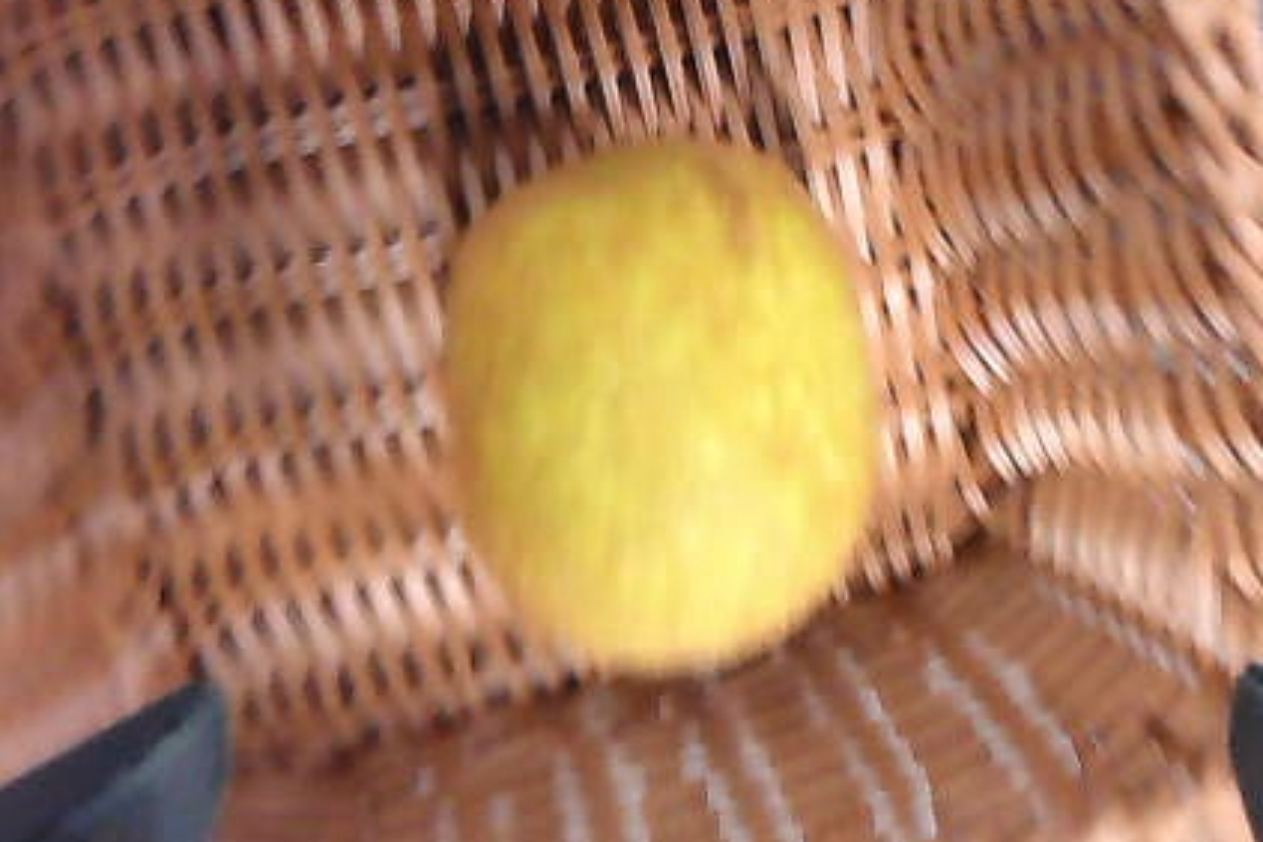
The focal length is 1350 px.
| breadth of the golden oval fruit | 5.6 cm |
| depth at the golden oval fruit | 16.5 cm |
